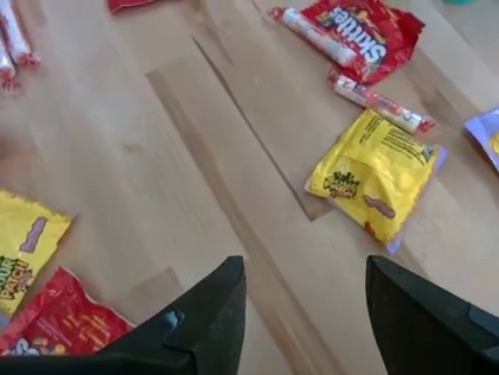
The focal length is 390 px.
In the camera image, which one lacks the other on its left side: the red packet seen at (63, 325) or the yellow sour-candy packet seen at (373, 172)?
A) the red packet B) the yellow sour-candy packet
A
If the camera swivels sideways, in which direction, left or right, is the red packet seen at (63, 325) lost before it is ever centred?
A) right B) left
A
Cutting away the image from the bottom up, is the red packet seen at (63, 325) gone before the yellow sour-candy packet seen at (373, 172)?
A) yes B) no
A
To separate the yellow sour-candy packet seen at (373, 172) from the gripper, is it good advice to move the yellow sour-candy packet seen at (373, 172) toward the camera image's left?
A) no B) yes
A
